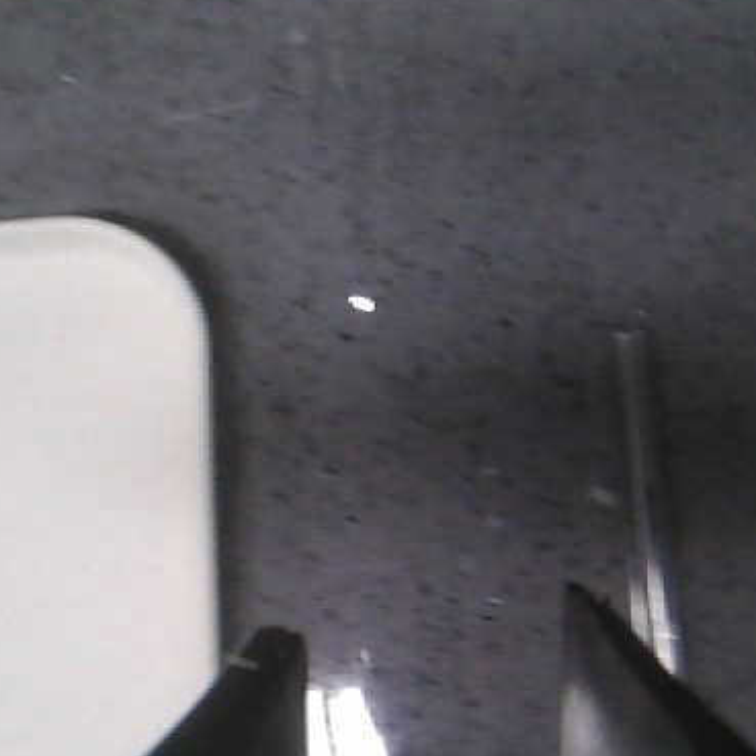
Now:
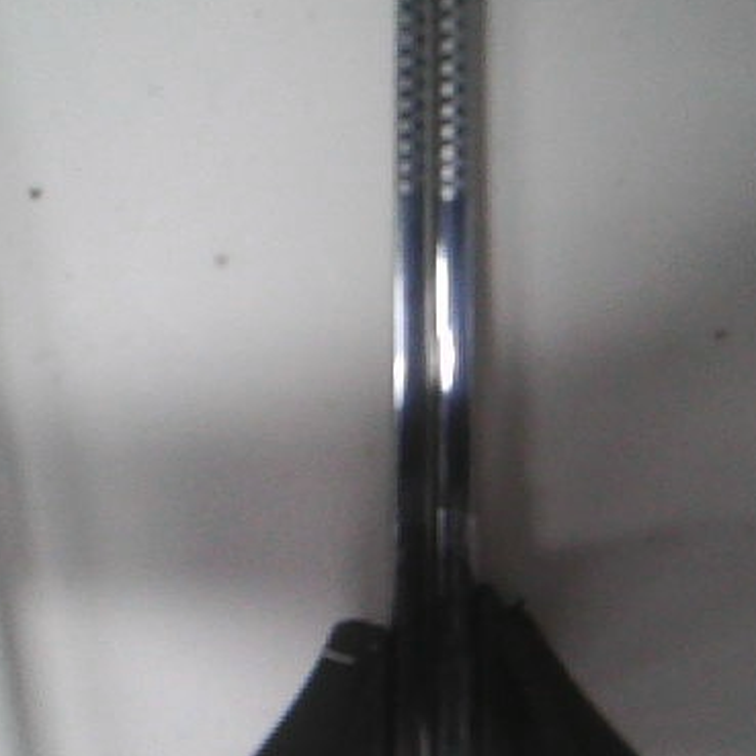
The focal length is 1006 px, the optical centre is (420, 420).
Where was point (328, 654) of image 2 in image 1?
on the gripper
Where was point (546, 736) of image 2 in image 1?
on the gripper
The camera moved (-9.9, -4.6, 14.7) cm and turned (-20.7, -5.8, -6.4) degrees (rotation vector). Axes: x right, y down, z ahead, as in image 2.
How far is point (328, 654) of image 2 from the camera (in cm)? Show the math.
Same point in image 1: it moves with the camera, so can't triangulate
Estimated depth ≈ 10.3 cm
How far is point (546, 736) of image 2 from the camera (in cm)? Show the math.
Same point in image 1: it moves with the camera, so can't triangulate
Estimated depth ≈ 8.6 cm
